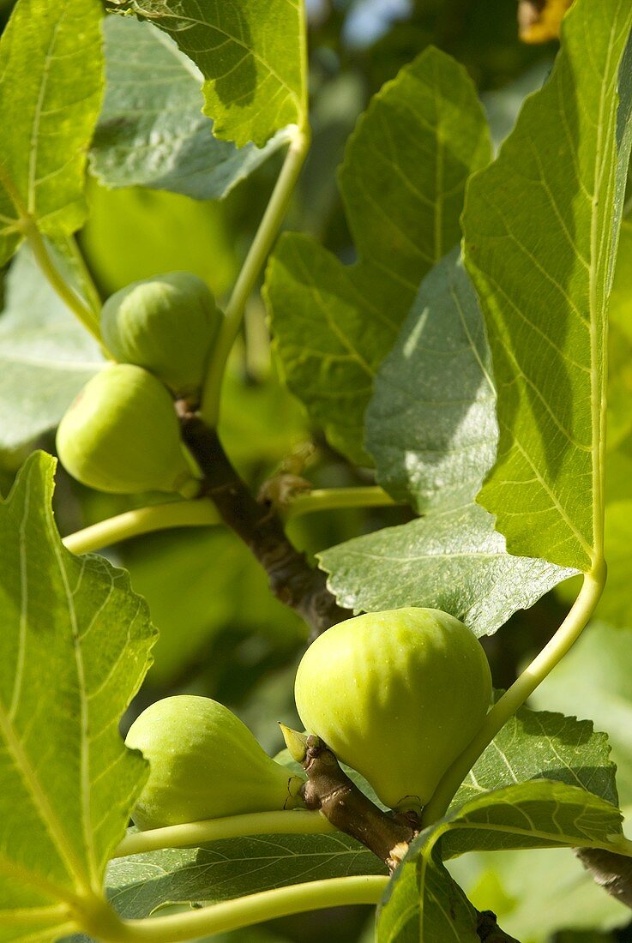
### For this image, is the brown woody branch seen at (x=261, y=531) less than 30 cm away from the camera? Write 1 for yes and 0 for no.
0

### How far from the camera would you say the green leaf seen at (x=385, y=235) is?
46.0 cm.

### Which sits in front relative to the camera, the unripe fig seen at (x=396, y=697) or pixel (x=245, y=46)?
The unripe fig seen at (x=396, y=697).

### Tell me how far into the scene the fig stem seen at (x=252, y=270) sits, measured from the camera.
43.4 cm.

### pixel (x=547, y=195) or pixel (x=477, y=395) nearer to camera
Pixel (x=547, y=195).

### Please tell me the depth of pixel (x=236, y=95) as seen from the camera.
40.5 cm.

